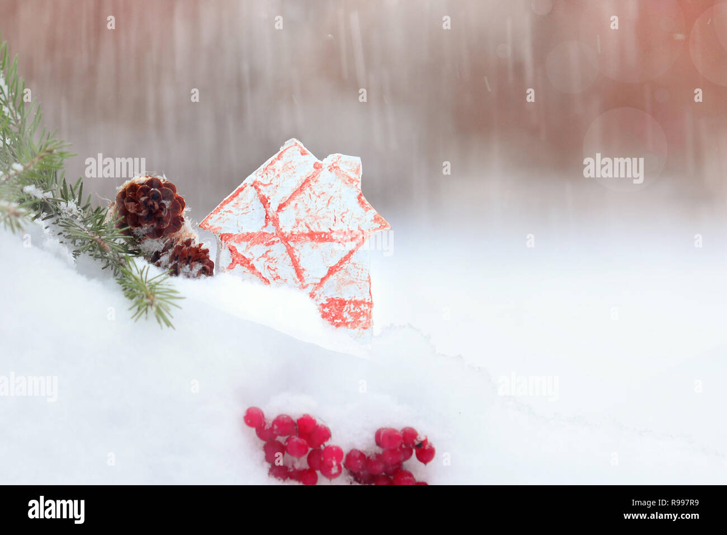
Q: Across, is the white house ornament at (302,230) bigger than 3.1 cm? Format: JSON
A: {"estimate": true}
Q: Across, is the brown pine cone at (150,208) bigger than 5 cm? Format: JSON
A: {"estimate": false}
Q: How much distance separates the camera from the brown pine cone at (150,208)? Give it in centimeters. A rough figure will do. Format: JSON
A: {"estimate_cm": 25}
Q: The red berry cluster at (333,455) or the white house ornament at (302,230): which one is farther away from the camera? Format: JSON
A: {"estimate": "white house ornament"}
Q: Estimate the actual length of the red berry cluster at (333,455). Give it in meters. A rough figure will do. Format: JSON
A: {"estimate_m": 0.07}
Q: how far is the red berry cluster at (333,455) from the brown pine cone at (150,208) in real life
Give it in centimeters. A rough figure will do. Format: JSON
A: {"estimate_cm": 12}
